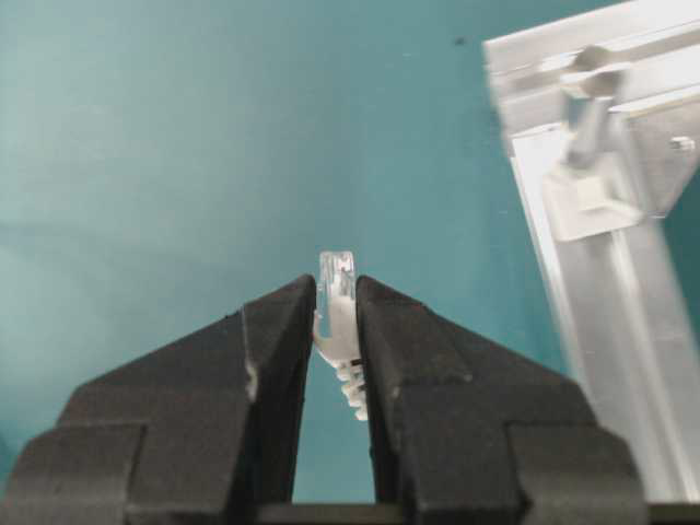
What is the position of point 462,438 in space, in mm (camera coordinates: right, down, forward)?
(12, 17, 75)

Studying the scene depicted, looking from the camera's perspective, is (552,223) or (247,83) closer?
(552,223)

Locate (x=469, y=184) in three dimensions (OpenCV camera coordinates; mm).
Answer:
(39, -28, 225)

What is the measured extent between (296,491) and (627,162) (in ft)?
0.46

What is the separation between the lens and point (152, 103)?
0.823 ft

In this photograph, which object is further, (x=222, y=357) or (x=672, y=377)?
(x=672, y=377)

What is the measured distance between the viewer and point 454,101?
22.8 cm

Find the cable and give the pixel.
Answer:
[341,328]

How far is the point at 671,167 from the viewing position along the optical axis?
189 millimetres

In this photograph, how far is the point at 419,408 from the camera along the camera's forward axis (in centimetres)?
8.0

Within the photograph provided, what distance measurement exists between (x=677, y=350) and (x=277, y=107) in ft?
0.47

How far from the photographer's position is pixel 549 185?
0.622 feet

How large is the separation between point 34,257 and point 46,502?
0.21 m

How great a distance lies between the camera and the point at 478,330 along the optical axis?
0.726 ft

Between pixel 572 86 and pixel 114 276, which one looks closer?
pixel 572 86

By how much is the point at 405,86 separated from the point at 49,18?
13.7 centimetres

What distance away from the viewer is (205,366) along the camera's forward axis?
0.09 meters

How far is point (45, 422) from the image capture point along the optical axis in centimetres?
25.0
